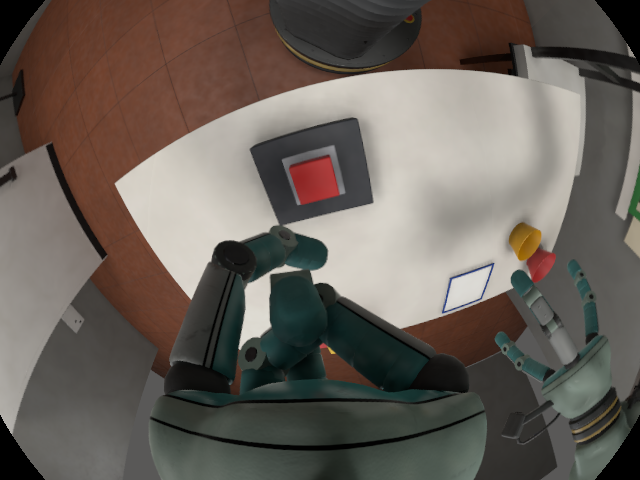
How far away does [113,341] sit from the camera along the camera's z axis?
1562mm

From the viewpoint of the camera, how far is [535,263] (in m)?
0.399

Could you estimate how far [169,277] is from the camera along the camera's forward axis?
4.705 feet

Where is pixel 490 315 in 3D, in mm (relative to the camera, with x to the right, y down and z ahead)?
(2043, 905, 1970)

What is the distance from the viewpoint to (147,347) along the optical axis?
2.050 metres

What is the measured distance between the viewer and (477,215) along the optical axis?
14.06 inches

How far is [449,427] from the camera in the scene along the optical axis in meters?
0.026

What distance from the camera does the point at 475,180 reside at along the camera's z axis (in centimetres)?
31.6

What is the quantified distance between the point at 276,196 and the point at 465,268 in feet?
1.463

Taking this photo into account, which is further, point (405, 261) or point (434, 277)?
point (434, 277)

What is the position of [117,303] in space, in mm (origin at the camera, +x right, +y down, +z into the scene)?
(-2329, 730, 1690)

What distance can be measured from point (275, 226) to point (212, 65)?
3.624 ft

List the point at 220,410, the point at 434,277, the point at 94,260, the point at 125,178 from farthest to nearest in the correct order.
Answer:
the point at 94,260
the point at 434,277
the point at 125,178
the point at 220,410

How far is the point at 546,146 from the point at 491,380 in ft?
14.975

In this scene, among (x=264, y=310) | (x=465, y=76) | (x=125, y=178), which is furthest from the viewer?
(x=264, y=310)

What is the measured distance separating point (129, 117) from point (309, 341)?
1.468 meters

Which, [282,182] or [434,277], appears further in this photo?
[434,277]

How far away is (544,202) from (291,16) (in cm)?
79.9

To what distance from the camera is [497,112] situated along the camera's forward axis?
242 millimetres

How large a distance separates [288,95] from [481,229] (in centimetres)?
43.8

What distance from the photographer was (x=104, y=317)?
155.0cm

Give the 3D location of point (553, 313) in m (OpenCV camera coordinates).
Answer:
(0.196, 0.062, 0.101)

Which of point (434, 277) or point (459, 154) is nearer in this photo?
point (459, 154)
